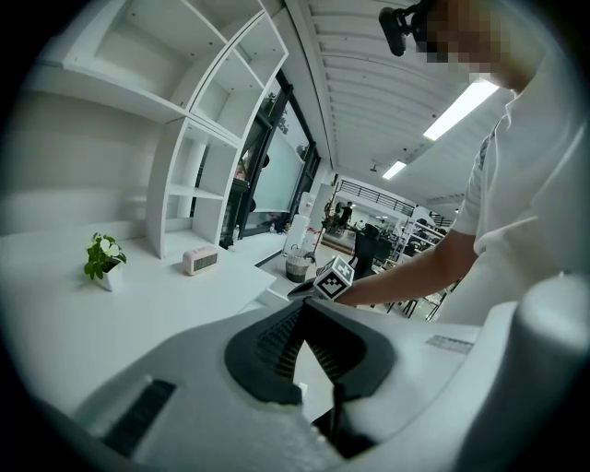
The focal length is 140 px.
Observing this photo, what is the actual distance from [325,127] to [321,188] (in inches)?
64.10

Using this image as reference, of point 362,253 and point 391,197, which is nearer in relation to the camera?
point 362,253

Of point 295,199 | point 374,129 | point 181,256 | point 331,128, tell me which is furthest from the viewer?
point 295,199

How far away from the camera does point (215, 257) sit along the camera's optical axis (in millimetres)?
495

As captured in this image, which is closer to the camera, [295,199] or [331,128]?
[331,128]

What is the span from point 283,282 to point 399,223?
4286 millimetres

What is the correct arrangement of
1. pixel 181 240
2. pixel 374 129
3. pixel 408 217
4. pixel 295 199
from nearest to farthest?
pixel 181 240, pixel 374 129, pixel 295 199, pixel 408 217

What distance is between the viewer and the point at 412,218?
391.6 centimetres

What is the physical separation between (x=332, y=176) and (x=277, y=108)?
3.322 metres

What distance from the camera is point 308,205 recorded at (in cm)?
273.9

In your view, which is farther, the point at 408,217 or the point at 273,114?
the point at 408,217

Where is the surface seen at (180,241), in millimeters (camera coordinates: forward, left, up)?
(548, 554, -36)

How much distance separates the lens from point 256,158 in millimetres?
1565

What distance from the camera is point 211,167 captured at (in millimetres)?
605

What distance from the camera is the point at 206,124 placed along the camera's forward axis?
37.1cm

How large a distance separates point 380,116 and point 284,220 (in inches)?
110.93

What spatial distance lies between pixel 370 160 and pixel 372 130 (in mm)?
1359

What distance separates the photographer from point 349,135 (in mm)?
2518

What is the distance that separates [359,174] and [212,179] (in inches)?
180.89

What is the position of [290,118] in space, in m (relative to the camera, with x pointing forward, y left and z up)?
(1.880, 0.100, 1.893)

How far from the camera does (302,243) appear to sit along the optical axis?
311.9cm

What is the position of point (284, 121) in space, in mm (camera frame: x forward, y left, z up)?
(1773, 191, 1728)

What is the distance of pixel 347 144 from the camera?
2.940 meters
